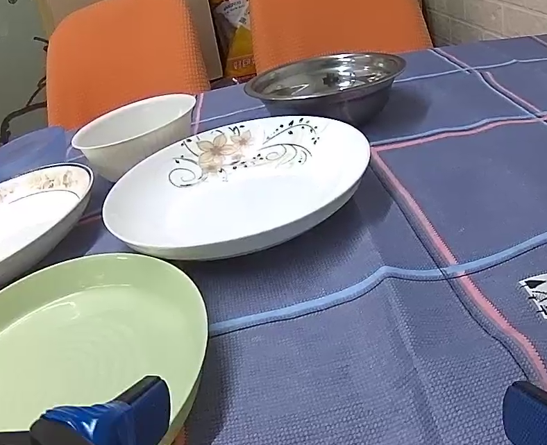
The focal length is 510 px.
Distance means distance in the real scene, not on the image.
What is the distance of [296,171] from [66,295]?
18.1 centimetres

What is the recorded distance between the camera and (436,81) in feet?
1.668

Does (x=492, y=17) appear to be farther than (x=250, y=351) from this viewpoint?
Yes

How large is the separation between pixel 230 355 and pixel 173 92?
0.851 metres

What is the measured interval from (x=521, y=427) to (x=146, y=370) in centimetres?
17.4

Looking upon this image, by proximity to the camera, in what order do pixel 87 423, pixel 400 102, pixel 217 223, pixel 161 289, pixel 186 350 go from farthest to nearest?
1. pixel 400 102
2. pixel 217 223
3. pixel 161 289
4. pixel 186 350
5. pixel 87 423

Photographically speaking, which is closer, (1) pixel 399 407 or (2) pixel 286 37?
(1) pixel 399 407

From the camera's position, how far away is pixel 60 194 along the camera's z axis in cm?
42.7

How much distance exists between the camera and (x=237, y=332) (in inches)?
9.65

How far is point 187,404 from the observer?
19.1 centimetres

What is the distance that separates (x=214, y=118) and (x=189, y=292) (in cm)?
31.3

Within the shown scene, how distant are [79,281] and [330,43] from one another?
0.862 m

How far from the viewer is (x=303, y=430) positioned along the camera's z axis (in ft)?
0.614

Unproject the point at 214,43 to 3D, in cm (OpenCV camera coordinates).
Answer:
(-15.6, -45.2, 125.5)

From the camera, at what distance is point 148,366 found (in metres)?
0.233

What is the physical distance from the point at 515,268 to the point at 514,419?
5.56 inches

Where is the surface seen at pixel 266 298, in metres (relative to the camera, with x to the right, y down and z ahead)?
(-0.004, 0.039, 0.262)

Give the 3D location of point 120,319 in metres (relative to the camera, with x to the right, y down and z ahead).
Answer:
(-0.084, 0.051, 0.269)

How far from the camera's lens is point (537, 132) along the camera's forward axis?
36.5cm

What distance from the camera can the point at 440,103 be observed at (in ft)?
1.482

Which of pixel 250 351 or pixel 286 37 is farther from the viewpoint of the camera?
pixel 286 37

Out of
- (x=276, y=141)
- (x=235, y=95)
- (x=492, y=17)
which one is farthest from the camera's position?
(x=492, y=17)

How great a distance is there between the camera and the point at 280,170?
381mm
